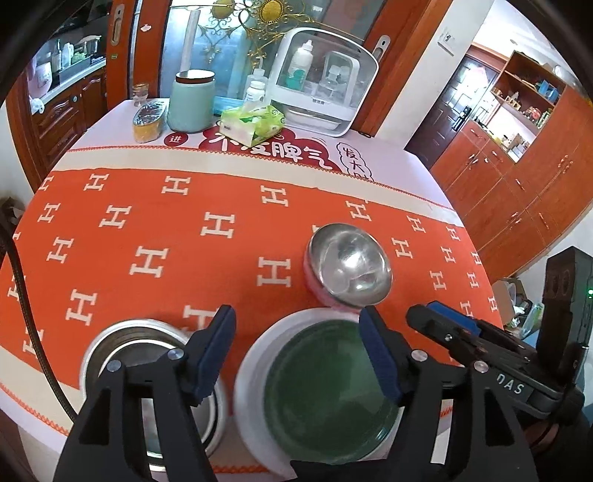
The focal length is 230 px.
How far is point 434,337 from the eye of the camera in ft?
0.43

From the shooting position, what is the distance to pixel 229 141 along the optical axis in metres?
0.45

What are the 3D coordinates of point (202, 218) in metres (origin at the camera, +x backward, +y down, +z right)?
(-0.322, -0.049, -0.139)

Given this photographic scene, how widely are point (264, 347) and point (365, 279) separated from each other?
0.518 ft

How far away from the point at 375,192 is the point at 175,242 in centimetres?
44.1

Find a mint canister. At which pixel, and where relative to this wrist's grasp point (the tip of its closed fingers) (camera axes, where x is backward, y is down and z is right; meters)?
[191,102], offset (-0.240, -0.350, -0.218)

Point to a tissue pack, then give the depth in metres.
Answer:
(252, 124), 0.416 metres

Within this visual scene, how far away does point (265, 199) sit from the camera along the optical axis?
383 mm

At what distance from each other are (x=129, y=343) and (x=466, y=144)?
253.4 centimetres

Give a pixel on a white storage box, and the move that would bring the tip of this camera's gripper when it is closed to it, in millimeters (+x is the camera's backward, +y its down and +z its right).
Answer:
(322, 82), offset (-352, -486, 75)

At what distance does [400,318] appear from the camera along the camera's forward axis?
1.092ft

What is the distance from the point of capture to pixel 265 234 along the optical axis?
0.34 metres

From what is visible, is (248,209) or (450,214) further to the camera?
(450,214)

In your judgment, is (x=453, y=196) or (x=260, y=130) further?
(x=453, y=196)

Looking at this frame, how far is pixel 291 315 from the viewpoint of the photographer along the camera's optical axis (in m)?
0.26

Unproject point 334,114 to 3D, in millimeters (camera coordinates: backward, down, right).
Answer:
(-528, -370, 105)

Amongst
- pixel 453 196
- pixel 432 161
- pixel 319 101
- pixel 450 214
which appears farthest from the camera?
pixel 432 161

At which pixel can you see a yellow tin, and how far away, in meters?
(148,122), 0.350 meters

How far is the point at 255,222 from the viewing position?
13.70 inches

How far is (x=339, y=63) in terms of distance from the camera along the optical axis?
442 mm

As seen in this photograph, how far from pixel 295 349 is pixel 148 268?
209 millimetres
